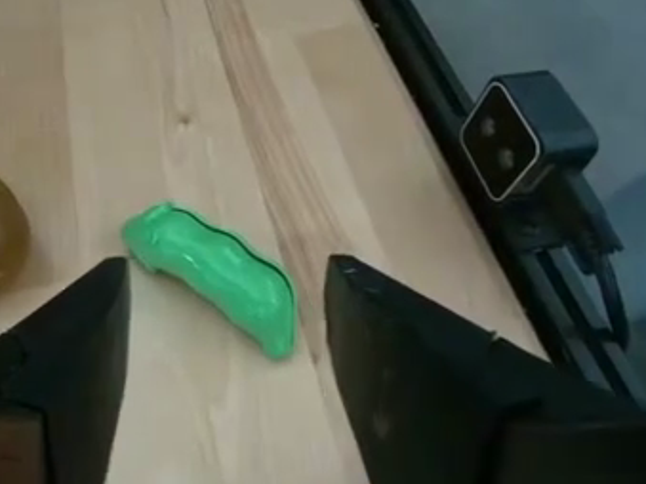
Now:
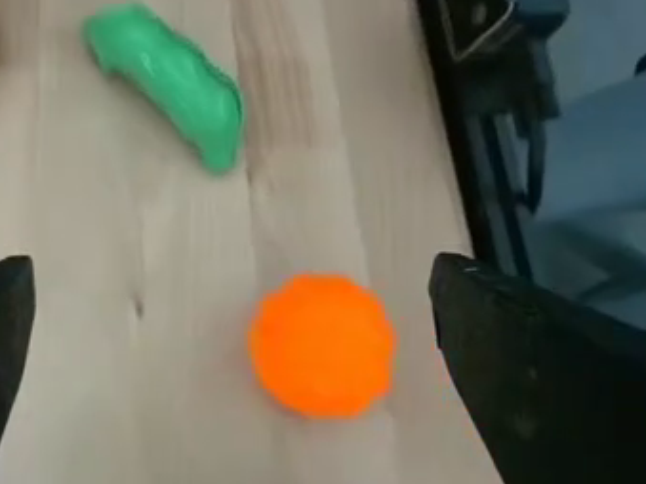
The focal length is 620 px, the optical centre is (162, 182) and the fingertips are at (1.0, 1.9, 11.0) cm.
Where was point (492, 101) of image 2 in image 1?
[544, 239]
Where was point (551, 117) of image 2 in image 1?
[613, 250]
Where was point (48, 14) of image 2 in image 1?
[86, 224]
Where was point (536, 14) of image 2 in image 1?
[566, 150]
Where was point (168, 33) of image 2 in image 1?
[205, 224]
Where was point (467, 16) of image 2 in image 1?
[494, 160]
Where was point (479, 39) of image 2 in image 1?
[514, 182]
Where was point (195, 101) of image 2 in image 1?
[244, 290]
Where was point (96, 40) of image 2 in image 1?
[136, 242]
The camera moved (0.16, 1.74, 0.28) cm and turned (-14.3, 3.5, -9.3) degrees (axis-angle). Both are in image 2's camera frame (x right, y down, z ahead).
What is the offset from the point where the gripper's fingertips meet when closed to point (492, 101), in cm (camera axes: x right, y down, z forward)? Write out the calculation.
Match in image 1: (544, 239)
Lens distortion: small
With the camera's turn undone = (544, 239) rotated by (14.3, -3.5, 9.3) degrees = (491, 141)
Disparity in y = 141 - 101 = 40 px
Pixels from centre = 141 - 182 = -41 px
Depth = (focal length * move down - pixels from centre * move ahead) / disparity = (620 * 1.74 - (-41) * 0.28) / 40 = (1078.8 - (-11.48)) / 40 = 1090.28 / 40 = 27.3 cm
Right of the camera = (x - centre x) * depth / focal length = (492 - 162) * 27.3 / 620 = 14.5 cm
Down from the camera = (y - centre y) * depth / focal length = (101 - 182) * 27.3 / 620 = -3.6 cm
Offset = (right, down, depth) - fingertips = (14.5, -3.6, 27.3) - (1.0, 1.9, 11.0) = (13.5, -5.5, 16.3) cm
Between the fingers? no
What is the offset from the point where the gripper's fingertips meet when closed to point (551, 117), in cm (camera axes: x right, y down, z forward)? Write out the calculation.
Match in image 1: (613, 250)
Lens distortion: small
With the camera's turn undone = (613, 250) rotated by (14.3, -3.5, 9.3) degrees = (550, 161)
Disparity in y = 161 - 117 = 44 px
Pixels from centre = 161 - 182 = -21 px
Depth = (focal length * move down - pixels from centre * move ahead) / disparity = (620 * 1.74 - (-21) * 0.28) / 44 = (1078.8 - (-5.88)) / 44 = 1084.68 / 44 = 24.7 cm
Right of the camera ≈ 15.7 cm
Down from the camera ≈ -2.6 cm
Offset = (right, down, depth) - fingertips = (15.7, -2.6, 24.7) - (1.0, 1.9, 11.0) = (14.7, -4.5, 13.7) cm
Between the fingers? no
